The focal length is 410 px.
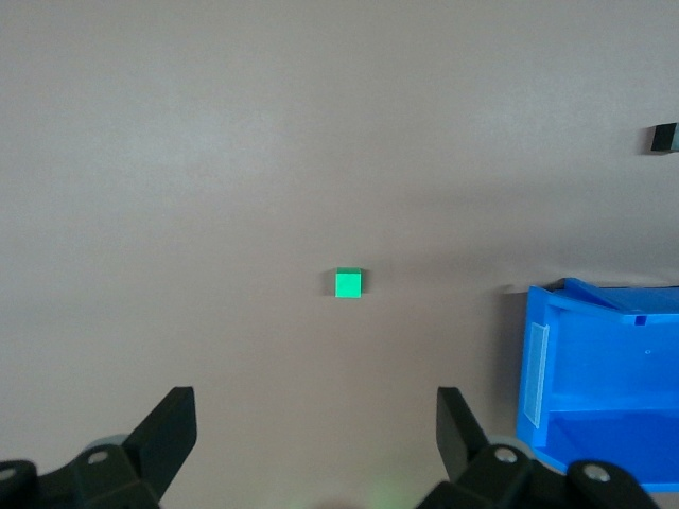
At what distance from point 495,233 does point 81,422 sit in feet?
2.293

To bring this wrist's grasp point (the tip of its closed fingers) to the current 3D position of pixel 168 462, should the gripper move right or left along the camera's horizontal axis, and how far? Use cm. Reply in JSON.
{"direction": "left", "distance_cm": 4.5}

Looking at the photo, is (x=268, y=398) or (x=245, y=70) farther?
(x=268, y=398)

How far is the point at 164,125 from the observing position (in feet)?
1.806

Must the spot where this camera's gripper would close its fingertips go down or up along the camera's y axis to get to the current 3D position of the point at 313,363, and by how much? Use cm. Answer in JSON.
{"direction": "down", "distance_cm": 9.6}

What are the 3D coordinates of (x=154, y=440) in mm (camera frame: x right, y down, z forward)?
(-55, 53, 119)

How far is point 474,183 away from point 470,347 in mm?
242

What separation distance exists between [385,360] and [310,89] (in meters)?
0.401

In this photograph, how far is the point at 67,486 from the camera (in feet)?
0.327

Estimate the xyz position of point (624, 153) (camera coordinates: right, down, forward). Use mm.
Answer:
(387, -146, 560)

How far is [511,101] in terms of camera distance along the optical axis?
55.0 cm

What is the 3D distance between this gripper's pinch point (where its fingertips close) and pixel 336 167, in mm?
444

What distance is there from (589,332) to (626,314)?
0.164 meters

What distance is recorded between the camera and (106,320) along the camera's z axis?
60.8 centimetres

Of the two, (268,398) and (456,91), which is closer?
(456,91)

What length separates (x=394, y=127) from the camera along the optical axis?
0.556 metres

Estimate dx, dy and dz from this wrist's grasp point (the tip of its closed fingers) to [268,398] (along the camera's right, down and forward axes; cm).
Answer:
(-10.4, 15.4, 47.2)

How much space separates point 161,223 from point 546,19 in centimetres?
58.4

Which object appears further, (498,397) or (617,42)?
(498,397)

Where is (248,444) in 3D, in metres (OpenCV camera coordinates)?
(-0.150, 0.297, 0.654)

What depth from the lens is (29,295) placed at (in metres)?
0.600

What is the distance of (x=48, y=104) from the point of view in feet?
1.788

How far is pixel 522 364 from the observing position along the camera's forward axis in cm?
61.1

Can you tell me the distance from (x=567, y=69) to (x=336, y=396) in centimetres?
56.5

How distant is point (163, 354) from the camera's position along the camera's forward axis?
62.1 cm
